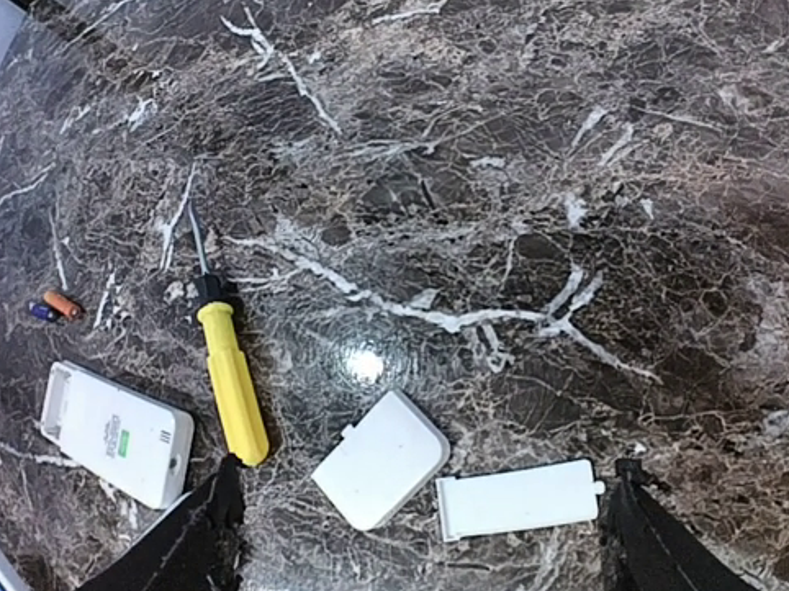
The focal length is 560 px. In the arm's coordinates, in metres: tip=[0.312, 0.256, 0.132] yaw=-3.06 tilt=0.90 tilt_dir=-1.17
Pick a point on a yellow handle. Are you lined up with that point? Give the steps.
Yellow handle: pixel (228, 369)
Going straight down, the gripper lands at: (536, 471)
Offset right in the image ~ -0.140 m
Offset up in the image ~ 0.045 m
Image right, in the arm's axes = (cos(yaw), sin(yaw)) = (cos(-3.06), sin(-3.06)) = (-0.997, -0.082)
Image up, in the arm's axes = (-sin(yaw), cos(yaw)) = (0.082, -0.997)
Move = offset right * image right + offset up * image up = -0.140 * (-0.997, -0.082) + 0.045 * (0.082, -0.997) = (0.143, -0.033) m
Goal = tip + move = (0.312, 0.256) + (0.143, -0.033) = (0.455, 0.223) m
Length of the move = sqrt(0.143**2 + (-0.033)**2) = 0.147 m
Lined up (within 0.02 m)? 0.147 >= 0.02, so no
